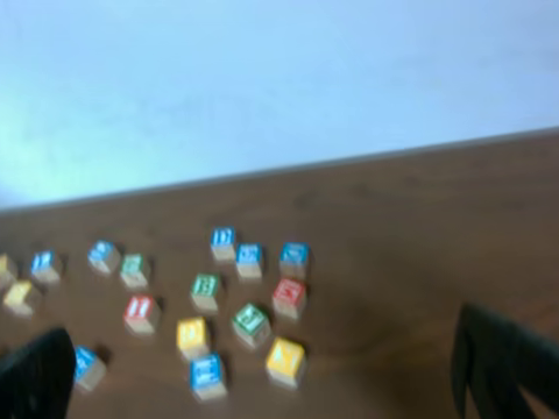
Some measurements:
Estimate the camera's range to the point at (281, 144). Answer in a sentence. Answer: The point at (281, 144) appears at a camera distance of 62.6 centimeters.
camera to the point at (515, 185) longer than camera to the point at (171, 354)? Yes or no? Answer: Yes.
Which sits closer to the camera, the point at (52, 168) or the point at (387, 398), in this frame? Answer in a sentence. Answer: The point at (52, 168) and the point at (387, 398) differ in depth, and the closer of them is the point at (387, 398).
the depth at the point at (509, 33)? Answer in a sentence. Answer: The estimated depth of the point at (509, 33) from the camera is 52.9 centimeters.
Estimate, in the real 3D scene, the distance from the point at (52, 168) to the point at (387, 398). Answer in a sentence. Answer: The distance separating the point at (52, 168) and the point at (387, 398) is roughly 61.8 centimeters.
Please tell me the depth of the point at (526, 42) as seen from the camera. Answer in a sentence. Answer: Seen from the camera, the point at (526, 42) lies at a depth of 53.9 centimeters.
